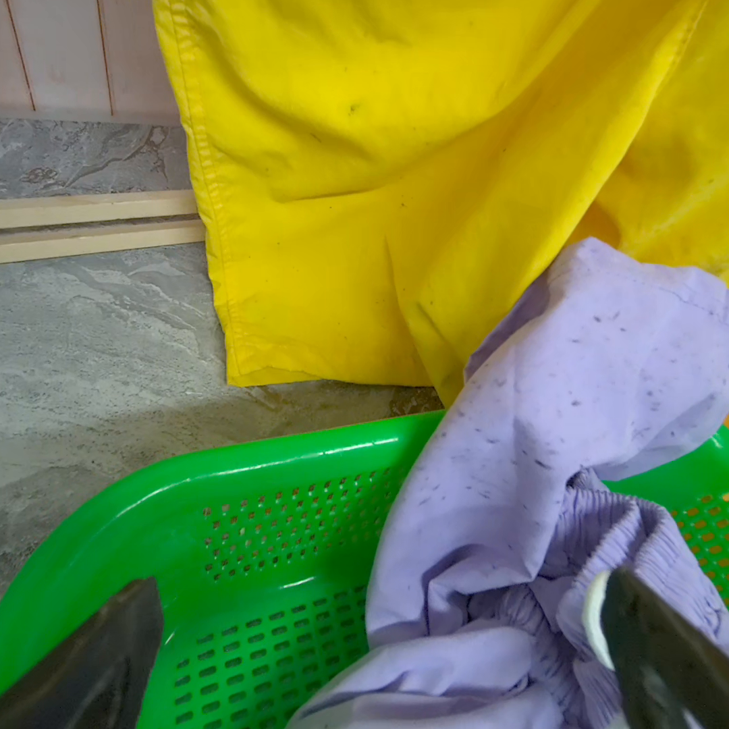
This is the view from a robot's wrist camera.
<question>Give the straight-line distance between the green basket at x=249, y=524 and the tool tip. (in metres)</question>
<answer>About 0.120 m straight-line.</answer>
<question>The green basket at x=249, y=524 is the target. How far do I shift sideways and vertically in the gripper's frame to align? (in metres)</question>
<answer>Move the gripper 0.057 m to the left and 0.070 m down.</answer>
